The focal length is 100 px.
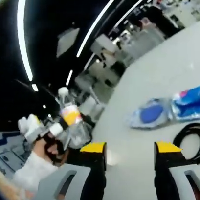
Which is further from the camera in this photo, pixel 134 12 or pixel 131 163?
pixel 134 12

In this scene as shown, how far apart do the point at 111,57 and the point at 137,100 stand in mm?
3130

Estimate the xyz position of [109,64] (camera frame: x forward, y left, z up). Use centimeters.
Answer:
(344.6, -30.5, 121.7)

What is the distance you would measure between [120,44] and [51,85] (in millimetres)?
3615

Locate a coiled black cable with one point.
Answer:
(194,140)

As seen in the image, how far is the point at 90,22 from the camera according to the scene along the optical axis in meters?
3.274

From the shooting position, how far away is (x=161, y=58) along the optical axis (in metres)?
0.557

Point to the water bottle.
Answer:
(71, 120)

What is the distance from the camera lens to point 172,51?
0.481 metres

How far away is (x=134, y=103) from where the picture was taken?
0.514 m

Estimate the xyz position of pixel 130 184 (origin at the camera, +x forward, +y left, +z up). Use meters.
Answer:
(0.233, -0.070, -0.262)

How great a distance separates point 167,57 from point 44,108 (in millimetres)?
5022

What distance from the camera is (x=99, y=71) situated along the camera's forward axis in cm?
468.7

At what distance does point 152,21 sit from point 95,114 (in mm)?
2661

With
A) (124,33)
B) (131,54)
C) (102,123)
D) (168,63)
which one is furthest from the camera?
(124,33)

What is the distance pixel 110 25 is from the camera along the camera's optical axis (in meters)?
3.856

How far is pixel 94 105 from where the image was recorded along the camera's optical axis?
2.227 m

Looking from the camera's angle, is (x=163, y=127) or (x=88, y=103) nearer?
(x=163, y=127)

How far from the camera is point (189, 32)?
1.331 feet
